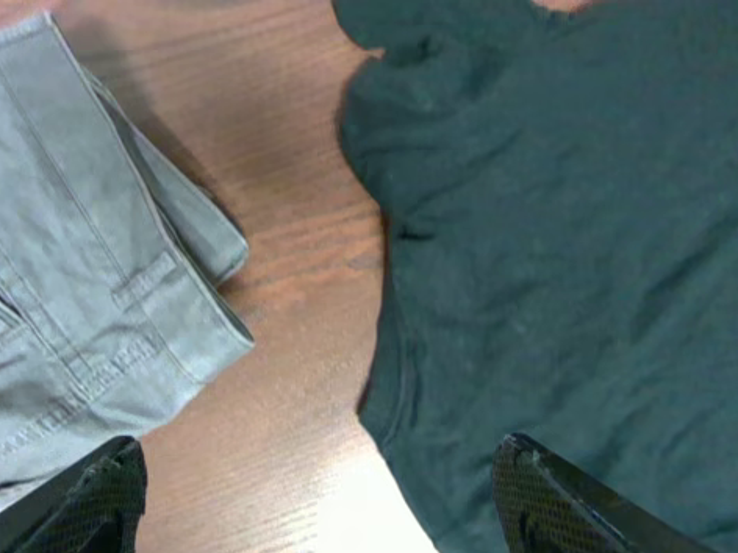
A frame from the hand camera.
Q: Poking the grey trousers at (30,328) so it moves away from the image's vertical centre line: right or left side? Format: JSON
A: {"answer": "right"}
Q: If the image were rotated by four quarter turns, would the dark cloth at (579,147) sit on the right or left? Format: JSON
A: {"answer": "right"}
